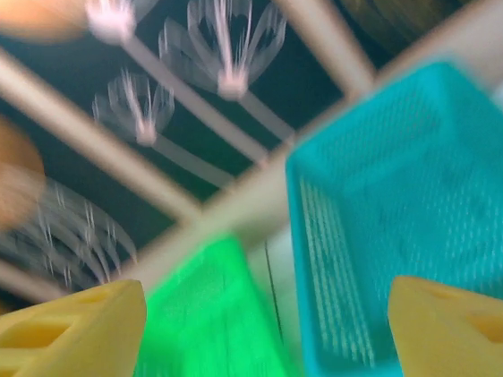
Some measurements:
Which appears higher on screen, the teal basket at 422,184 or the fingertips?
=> In the photo, the teal basket at 422,184 appears higher than the fingertips.
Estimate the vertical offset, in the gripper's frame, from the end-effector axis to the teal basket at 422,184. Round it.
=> You'd move 17 centimetres down.
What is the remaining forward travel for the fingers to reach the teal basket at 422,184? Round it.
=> 35 centimetres or so.
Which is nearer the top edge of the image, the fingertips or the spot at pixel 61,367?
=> The fingertips are closer to the top edge than the spot at pixel 61,367.
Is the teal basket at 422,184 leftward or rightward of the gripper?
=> Confirmed: right.
